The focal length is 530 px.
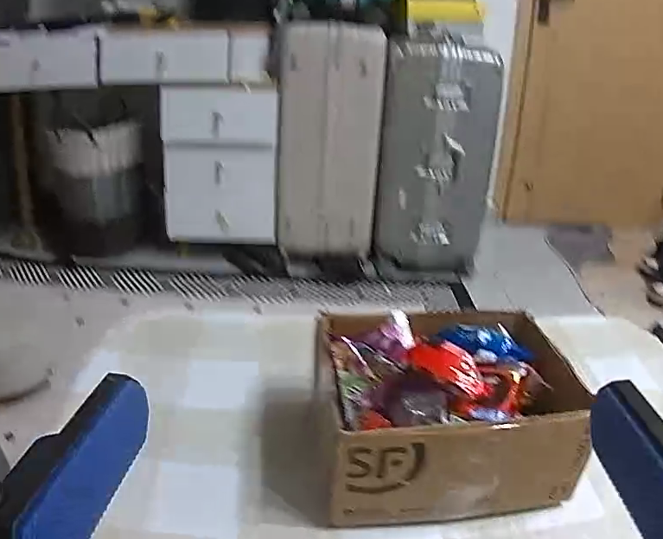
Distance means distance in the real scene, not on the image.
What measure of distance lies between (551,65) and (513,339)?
1.806 metres

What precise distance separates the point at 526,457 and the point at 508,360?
0.094m

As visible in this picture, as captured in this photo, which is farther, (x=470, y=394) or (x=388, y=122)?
(x=388, y=122)

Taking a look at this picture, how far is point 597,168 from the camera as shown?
210.3cm

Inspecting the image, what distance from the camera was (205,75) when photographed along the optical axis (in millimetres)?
1427

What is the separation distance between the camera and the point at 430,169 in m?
1.531

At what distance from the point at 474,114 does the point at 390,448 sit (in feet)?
4.282

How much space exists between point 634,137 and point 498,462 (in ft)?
7.218

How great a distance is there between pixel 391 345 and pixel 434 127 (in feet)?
3.895

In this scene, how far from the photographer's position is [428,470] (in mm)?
354

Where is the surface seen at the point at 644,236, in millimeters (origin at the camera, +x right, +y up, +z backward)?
(1424, 130, -2141)

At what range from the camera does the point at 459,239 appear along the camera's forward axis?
1.639 m

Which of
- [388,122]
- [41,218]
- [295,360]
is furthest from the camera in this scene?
[41,218]

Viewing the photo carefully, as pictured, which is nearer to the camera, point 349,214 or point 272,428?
point 272,428

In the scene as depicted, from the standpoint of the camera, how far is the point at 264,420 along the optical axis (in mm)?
483

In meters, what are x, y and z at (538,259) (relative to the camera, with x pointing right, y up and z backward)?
(0.765, 0.032, -1.876)

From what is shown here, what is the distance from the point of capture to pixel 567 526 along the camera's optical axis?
1.209 ft

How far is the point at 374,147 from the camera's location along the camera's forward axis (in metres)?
1.513

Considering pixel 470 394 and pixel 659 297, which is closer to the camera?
pixel 470 394

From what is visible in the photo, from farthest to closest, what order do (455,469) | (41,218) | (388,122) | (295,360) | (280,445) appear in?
(41,218)
(388,122)
(295,360)
(280,445)
(455,469)

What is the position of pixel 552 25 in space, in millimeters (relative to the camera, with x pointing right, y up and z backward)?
(868, 957, -1823)

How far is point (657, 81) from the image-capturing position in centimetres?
192.8

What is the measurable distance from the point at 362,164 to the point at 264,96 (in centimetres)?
34.8
